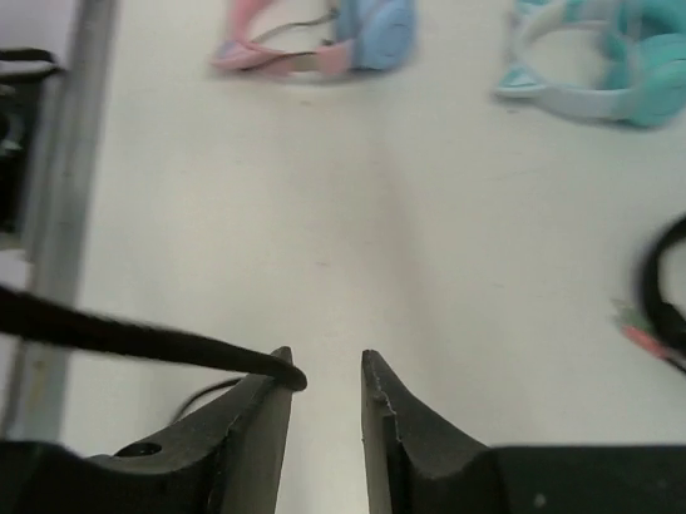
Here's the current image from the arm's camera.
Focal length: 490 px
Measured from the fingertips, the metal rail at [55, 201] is 16.4 in away.
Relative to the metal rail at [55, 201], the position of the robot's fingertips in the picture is lower.
